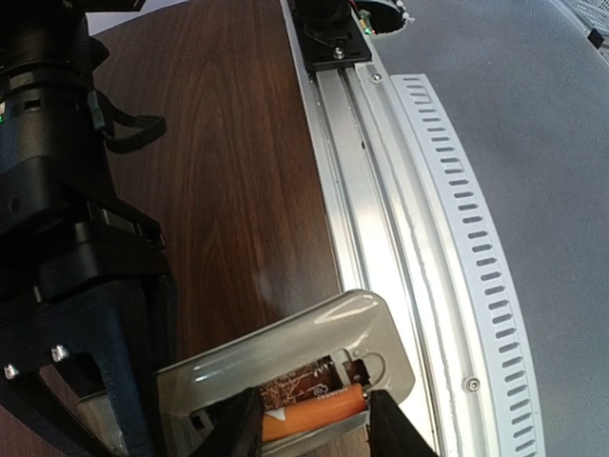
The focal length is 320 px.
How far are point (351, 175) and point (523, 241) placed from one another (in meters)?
0.149

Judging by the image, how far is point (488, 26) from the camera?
1.046 feet

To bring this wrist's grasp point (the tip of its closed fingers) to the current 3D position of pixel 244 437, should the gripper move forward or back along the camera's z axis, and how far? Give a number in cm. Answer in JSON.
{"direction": "back", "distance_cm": 2.5}

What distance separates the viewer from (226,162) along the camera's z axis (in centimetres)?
25.6

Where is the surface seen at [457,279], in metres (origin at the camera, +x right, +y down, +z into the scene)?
(0.103, 0.030, 0.212)

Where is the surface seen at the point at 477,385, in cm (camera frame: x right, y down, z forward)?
(11.2, 10.0, 18.3)

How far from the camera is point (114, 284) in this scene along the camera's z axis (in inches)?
2.59

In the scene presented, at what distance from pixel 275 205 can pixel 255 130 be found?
0.077 m

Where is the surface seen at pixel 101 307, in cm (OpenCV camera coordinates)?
(-5.0, 1.6, 6.3)

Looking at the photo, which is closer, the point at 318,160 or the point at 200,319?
the point at 200,319

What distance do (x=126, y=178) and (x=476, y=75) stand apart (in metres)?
0.367

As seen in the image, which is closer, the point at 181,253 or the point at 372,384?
the point at 372,384

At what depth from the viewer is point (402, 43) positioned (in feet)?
0.990

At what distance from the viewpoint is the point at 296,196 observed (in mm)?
241

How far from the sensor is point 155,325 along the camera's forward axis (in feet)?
0.345

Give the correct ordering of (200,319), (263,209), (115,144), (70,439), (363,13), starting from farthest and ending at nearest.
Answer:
(363,13), (263,209), (200,319), (115,144), (70,439)

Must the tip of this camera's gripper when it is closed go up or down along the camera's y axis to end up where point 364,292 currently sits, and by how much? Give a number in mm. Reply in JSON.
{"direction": "up", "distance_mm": 34}

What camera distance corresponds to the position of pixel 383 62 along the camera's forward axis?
29.0 centimetres

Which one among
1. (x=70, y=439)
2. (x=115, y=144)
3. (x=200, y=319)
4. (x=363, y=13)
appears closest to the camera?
(x=70, y=439)

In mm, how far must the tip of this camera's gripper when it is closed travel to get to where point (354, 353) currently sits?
21

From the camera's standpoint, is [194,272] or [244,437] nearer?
[244,437]

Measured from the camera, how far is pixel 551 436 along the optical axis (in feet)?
0.533

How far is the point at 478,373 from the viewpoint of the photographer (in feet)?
0.614

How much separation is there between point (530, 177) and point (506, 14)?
12.05 inches

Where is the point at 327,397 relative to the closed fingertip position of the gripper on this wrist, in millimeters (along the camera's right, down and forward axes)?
(4, -2, 1)

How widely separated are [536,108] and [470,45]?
10.9cm

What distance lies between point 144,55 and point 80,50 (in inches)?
12.25
